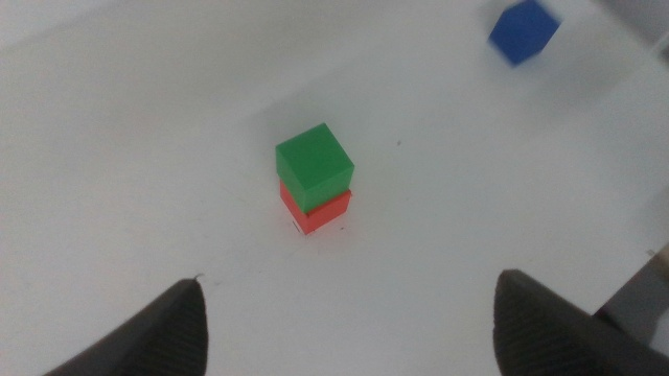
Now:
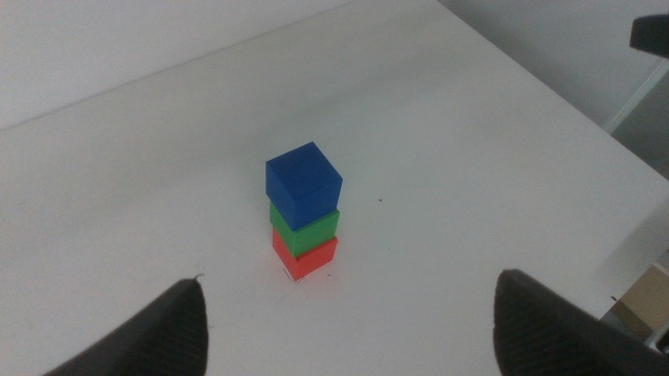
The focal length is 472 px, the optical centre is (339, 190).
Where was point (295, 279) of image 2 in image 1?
[305, 233]
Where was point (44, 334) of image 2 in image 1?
[42, 292]
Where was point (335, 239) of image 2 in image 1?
[348, 192]
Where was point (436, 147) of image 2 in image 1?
[461, 84]
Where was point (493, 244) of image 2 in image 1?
[521, 194]
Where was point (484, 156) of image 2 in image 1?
[514, 93]
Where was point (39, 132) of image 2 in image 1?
[22, 69]
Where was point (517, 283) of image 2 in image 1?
on the gripper
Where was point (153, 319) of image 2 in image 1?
on the gripper
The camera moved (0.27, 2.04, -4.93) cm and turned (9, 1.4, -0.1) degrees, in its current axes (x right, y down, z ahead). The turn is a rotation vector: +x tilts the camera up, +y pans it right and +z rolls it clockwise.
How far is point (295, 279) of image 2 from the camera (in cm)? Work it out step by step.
In image 1: (305, 233)
Lens distortion: small
Corrected for the turn = (305, 233) rotated by (-9, -1.4, 0.1) degrees = (292, 310)
Shift in y = 310 − 279 = 31 px
Pixels from centre = 310 − 190 = 120 px
Depth = (focal length × move down − pixels from centre × move ahead) / shift = (472 × 2.04 − 120 × (-4.93)) / 31 = (962.88 − (-591.6)) / 31 = 1554.48 / 31 = 50.1 cm
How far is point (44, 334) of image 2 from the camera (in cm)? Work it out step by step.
In image 1: (42, 292)
Lens distortion: small
Corrected for the turn = (42, 292) rotated by (-9, -1.4, 0.1) degrees = (10, 375)
Shift in y = 375 − 334 = 41 px
Pixels from centre = 375 − 190 = 185 px
Depth = (focal length × move down − pixels from centre × move ahead) / shift = (472 × 2.04 − 185 × (-4.93)) / 41 = (962.88 − (-912.05)) / 41 = 1874.93 / 41 = 45.7 cm
